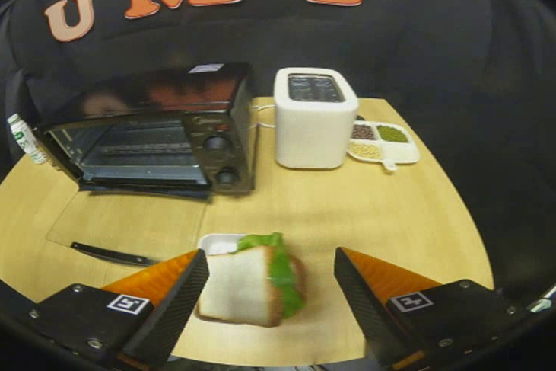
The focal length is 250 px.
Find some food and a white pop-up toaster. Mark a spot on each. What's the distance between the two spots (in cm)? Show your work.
Food: pixel (253, 291), depth ≈ 18.9 cm
White pop-up toaster: pixel (314, 97), depth ≈ 35.6 cm
Offset across the image ≈ 25.6 cm
Depth offset = 35.6 - 18.9 = 16.7 cm
Distance = sqrt(offset across the image^2 + depth offset^2) = sqrt(25.6^2 + 16.7^2) = 30.6 cm
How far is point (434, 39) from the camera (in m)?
0.556
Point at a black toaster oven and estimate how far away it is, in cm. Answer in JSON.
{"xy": [172, 156], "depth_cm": 42.6}
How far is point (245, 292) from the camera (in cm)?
19.1
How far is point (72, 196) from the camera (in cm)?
41.0
